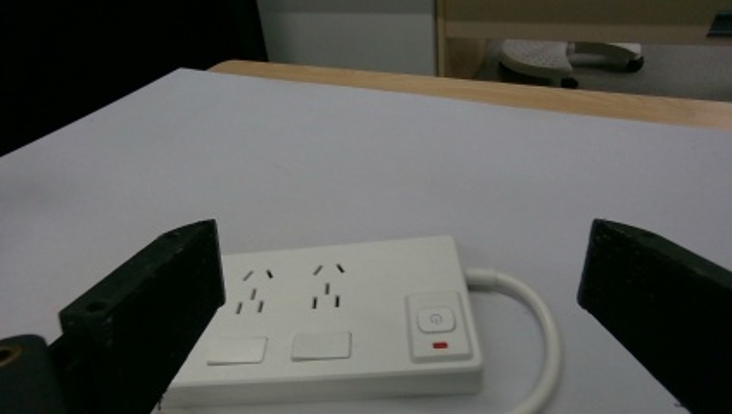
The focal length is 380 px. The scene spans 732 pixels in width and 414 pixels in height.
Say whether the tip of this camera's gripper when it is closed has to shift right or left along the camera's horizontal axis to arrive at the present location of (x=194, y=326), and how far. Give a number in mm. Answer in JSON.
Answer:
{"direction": "left", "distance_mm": 46}

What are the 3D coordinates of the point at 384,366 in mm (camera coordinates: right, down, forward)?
(9, 74, 174)

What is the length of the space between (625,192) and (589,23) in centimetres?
115.7

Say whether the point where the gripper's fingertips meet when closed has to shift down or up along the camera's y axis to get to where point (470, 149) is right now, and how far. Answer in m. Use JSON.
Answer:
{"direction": "up", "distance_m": 0.061}

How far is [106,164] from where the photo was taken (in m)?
0.412

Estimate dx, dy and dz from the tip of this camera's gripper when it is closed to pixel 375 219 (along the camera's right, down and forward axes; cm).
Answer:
(-0.1, 0.1, 17.2)

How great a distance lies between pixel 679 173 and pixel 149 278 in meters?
0.345

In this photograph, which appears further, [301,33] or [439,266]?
[301,33]

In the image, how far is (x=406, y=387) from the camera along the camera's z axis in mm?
178

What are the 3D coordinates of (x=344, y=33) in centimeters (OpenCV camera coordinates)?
(-7.8, -68.2, 145.8)

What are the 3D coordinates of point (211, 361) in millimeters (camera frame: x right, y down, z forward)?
(-76, 76, 186)

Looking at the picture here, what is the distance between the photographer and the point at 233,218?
0.310 metres

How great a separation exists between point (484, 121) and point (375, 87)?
18.2 centimetres

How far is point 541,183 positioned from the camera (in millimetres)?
289

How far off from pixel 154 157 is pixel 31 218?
0.121 metres

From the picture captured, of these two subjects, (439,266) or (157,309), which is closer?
(157,309)

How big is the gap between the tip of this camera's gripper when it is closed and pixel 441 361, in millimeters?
90

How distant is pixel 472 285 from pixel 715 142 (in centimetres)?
24.6

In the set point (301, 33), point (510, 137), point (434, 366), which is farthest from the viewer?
point (301, 33)

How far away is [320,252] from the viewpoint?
233 mm

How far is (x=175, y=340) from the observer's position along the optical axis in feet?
0.243

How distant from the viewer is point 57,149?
46.0 centimetres

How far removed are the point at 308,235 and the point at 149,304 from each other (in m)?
0.215

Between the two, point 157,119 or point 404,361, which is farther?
point 157,119

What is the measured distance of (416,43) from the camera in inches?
55.87

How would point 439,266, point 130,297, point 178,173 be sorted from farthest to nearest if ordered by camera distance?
point 178,173 → point 439,266 → point 130,297

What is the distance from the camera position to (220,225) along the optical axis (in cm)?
30.6
